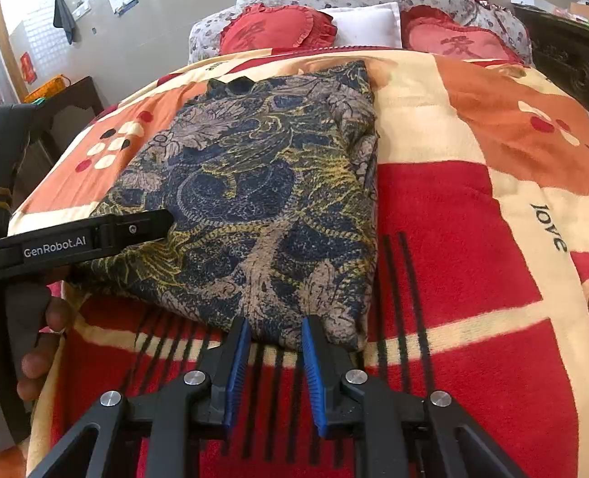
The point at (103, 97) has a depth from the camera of 1385 millimeters.
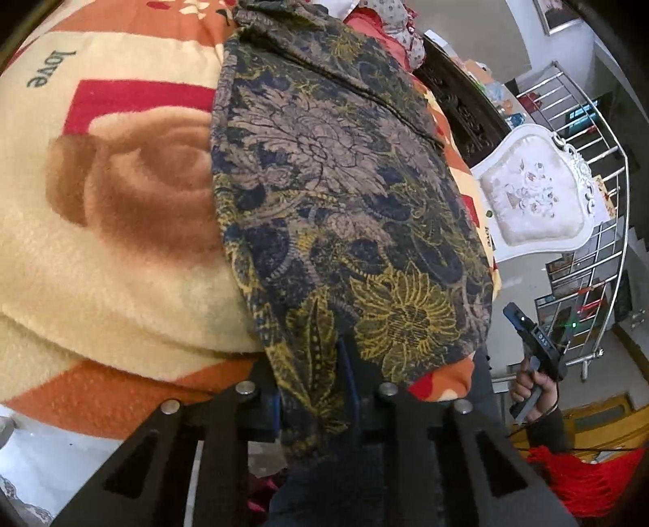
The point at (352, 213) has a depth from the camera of 162 millimeters.
